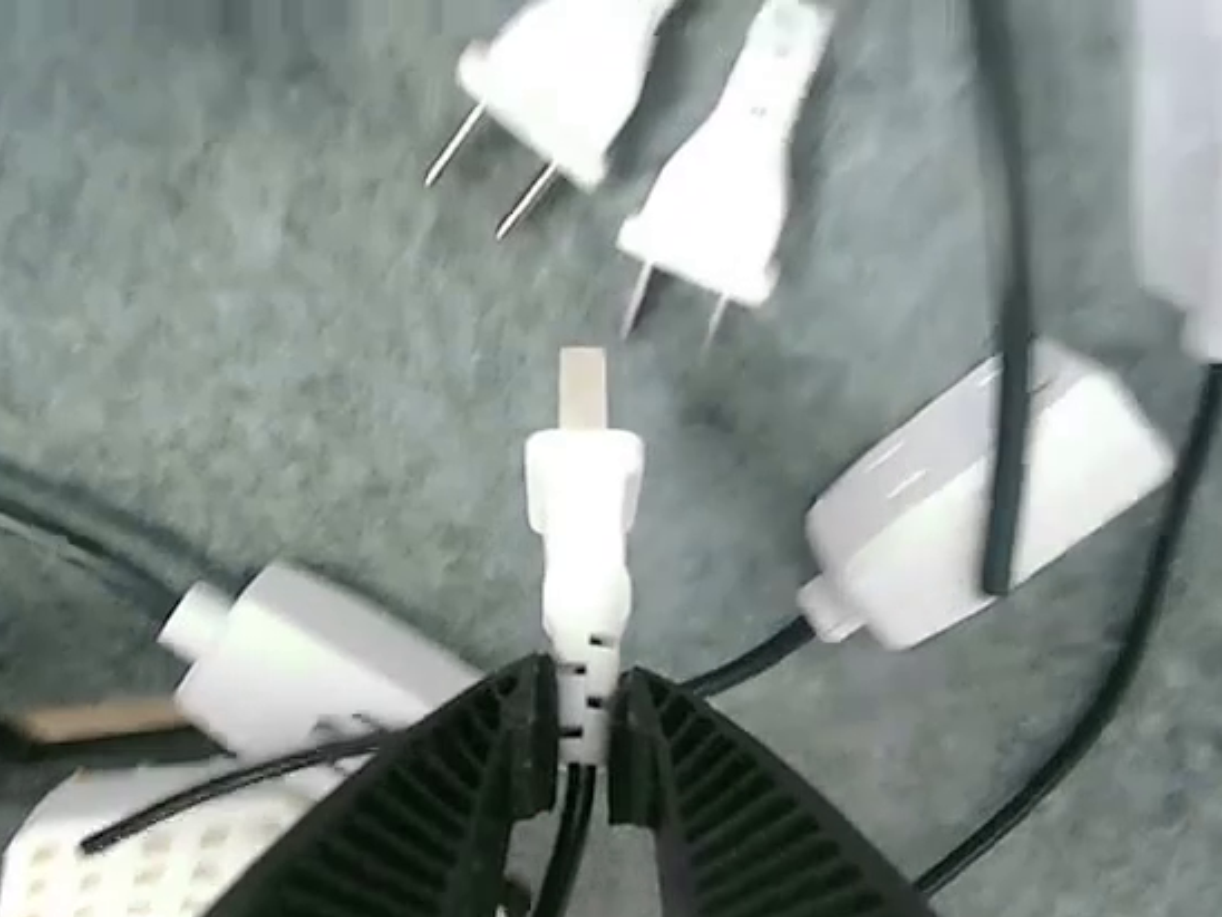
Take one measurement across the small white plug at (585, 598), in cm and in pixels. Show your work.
True size ≈ 5.4 cm
Edges: (585, 349), (585, 761)
Size in the image = 761 - 349 = 412 px
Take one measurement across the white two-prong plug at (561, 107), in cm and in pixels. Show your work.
True size ≈ 2.4 cm
Edges: (457, 66), (618, 131)
Size in the image = sqrt((618 - 457)^2 + (131 - 66)^2) = 174 px
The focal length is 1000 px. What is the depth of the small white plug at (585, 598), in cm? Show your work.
Depth = focal length * true size / size in the image = 1000 * 5.4 / 412 = 13.1 cm
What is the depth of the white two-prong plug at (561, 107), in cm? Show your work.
Depth = focal length * true size / size in the image = 1000 * 2.4 / 174 = 13.8 cm
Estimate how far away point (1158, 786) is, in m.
0.200
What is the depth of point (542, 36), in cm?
13.7
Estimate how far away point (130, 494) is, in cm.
17.7
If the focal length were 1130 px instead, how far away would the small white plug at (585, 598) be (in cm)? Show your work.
Depth = focal length * true size / size in the image = 1130 * 5.4 / 412 = 14.8 cm
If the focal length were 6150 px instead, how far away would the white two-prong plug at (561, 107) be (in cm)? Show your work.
Depth = focal length * true size / size in the image = 6150 * 2.4 / 174 = 84.8 cm
